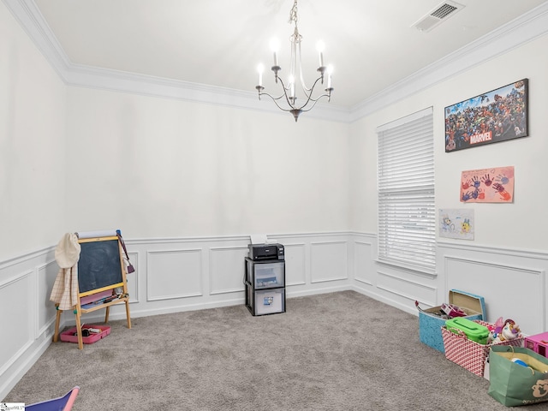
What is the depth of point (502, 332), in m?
2.316
